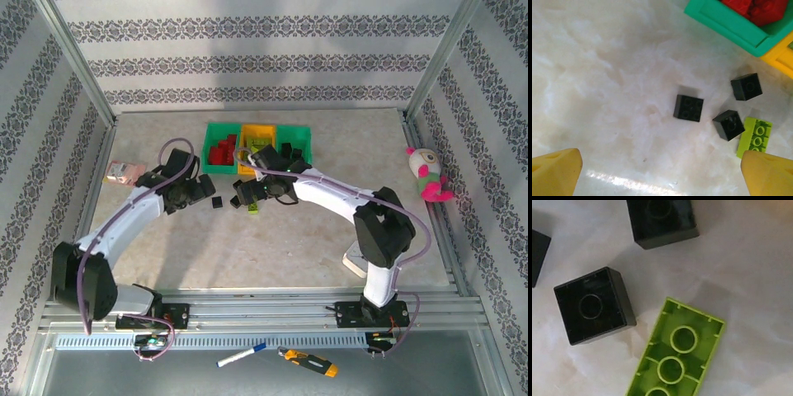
Please tell me whether pixel [696, 233] or pixel [542, 277] is farther from the camera.
Pixel [542, 277]

Say the depth of pixel [610, 337]. I need it in centimeters.
About 19.7 cm

Depth reading at pixel [647, 322] in centimeters?
About 19.3 cm

How far are pixel [678, 251] and pixel [542, 277] from each other in centimeters?
About 8.4 cm

Taking depth into account, what's the distance between pixel [610, 337] and the flat lime green brick located at [671, 369] in centimeters?
About 4.4 cm

Give me the direct distance from pixel [722, 207] to pixel [647, 322]. I need it in centimeters.
About 7.6 cm

